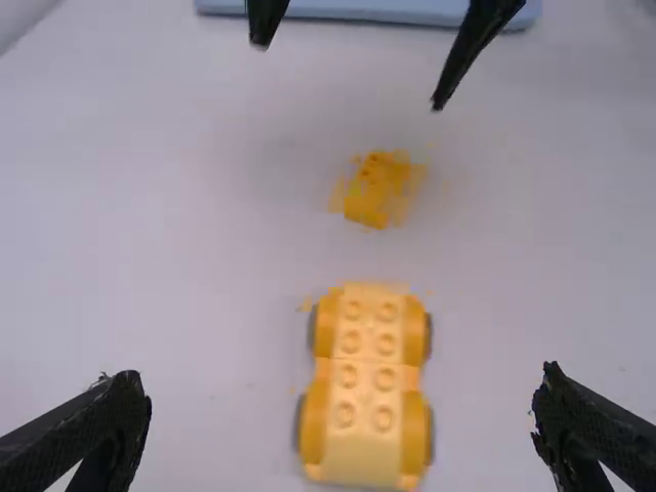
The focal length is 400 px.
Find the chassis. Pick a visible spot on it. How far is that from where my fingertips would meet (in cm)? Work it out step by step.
Where the fingertips would meet: at (338, 395), depth ~ 9.5 cm
Chassis: at (368, 395), depth ~ 16.9 cm
Ahead = object depth - fingertip depth = 16.9 - 9.5 = 7.4 cm
Right of the fingertips ~ 1.3 cm
Down from the fingertips ~ 2.7 cm
Distance = sqrt(ahead**2 + right**2 + down**2) = sqrt(7.4**2 + 1.3**2 + 2.7**2) = 8.0 cm
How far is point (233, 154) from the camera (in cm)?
31.6
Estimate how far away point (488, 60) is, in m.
0.377
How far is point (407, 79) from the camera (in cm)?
36.6
